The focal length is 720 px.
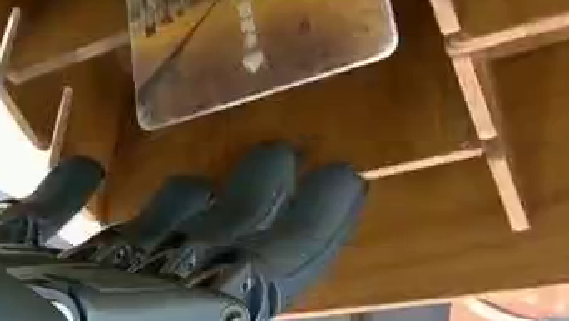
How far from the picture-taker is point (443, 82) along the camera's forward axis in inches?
6.58

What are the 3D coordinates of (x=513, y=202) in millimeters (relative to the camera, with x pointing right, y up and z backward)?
(48, -8, -165)

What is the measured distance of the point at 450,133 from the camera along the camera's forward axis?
16.0cm

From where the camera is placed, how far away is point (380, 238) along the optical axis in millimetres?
187

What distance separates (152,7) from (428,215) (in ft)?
0.281

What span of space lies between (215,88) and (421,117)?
0.051 metres

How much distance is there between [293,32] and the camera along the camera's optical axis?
0.433 ft

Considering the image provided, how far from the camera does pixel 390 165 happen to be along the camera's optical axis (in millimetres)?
161

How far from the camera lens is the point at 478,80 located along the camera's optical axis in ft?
0.487

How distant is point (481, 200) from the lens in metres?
0.181

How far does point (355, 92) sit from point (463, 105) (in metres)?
0.026

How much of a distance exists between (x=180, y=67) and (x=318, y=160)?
0.044 m

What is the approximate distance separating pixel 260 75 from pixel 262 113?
0.052 m

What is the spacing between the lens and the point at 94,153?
0.192 metres

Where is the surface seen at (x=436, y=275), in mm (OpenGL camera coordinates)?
(34, -26, -177)

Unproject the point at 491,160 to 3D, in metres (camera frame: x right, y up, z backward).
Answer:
(0.043, 0.000, -0.159)

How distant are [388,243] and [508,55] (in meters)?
0.058

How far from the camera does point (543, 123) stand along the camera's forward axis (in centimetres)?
18.3
